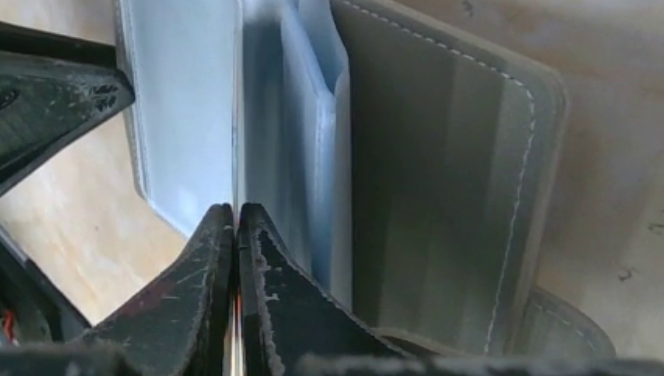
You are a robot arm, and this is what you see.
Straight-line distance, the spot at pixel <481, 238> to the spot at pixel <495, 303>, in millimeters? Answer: 15 mm.
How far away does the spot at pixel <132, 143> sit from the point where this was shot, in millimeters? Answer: 222 mm.
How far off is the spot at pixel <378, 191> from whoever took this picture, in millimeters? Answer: 157 mm.
